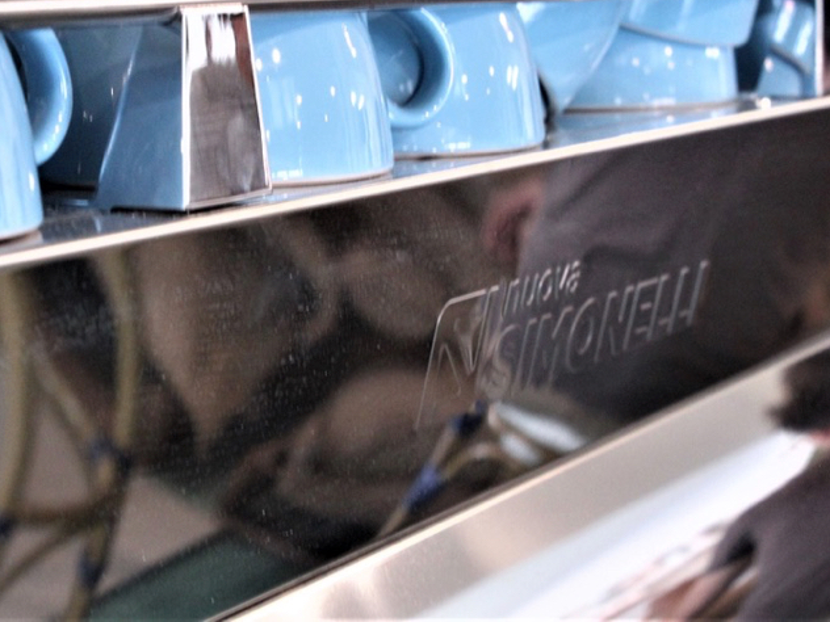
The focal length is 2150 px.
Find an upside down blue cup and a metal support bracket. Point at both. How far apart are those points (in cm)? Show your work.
Upside down blue cup: at (284, 46), depth ~ 55.7 cm
Metal support bracket: at (188, 118), depth ~ 52.2 cm
Difference in the image plane ~ 3.1 cm
Depth difference = 55.7 - 52.2 = 3.5 cm
Total distance = sqrt(difference in the image plane**2 + depth difference**2) = sqrt(3.1**2 + 3.5**2) = 4.7 cm
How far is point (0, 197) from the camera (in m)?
0.491
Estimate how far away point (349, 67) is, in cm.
57.1
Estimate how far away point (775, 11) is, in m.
0.800
